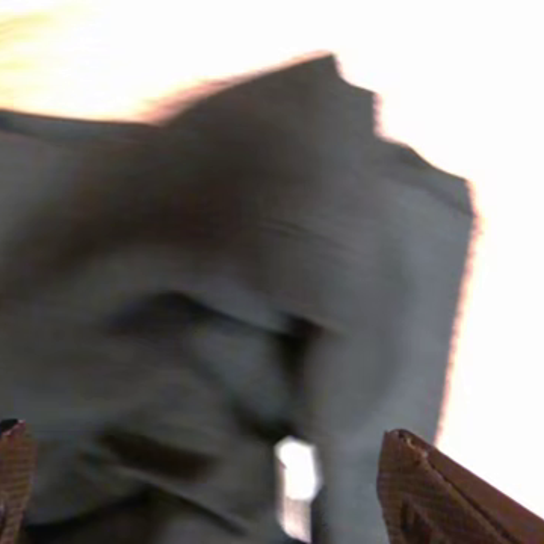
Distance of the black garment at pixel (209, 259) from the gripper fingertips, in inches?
4.6 inches
